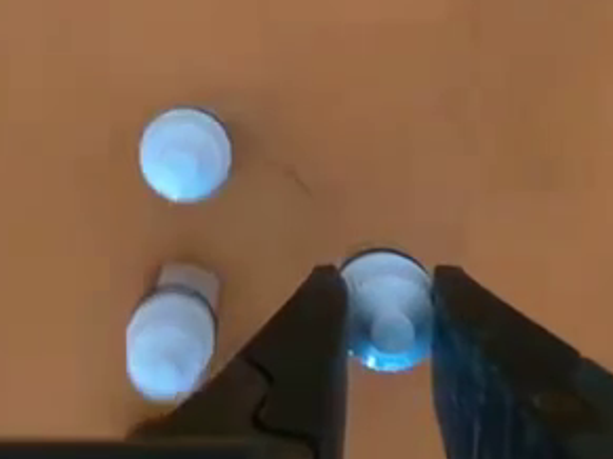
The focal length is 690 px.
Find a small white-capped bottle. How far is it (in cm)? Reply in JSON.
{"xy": [173, 323], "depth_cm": 13.6}
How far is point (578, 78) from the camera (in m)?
0.176
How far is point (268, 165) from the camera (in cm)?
17.0
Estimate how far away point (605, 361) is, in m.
0.189
